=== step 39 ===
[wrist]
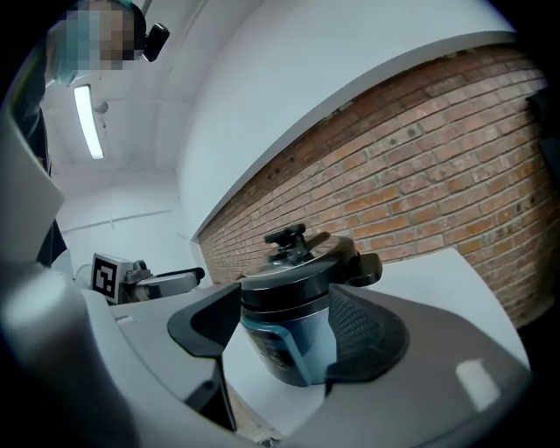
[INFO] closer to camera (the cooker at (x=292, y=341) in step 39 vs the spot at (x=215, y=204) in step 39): the cooker at (x=292, y=341) in step 39
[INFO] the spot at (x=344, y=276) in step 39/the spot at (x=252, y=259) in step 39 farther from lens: the spot at (x=252, y=259) in step 39
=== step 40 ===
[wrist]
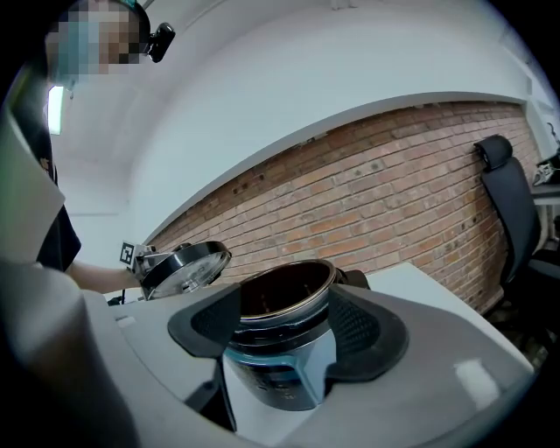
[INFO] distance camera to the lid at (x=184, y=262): 8 inches
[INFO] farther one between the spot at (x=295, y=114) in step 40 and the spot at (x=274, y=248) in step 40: the spot at (x=274, y=248) in step 40
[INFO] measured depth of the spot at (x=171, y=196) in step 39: 89 inches
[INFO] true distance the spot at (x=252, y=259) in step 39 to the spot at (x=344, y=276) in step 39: 41 inches
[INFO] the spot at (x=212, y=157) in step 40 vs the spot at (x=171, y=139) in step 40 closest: the spot at (x=212, y=157) in step 40
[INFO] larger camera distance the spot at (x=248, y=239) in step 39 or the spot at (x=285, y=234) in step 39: the spot at (x=248, y=239) in step 39
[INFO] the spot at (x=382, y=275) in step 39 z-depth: 16 inches
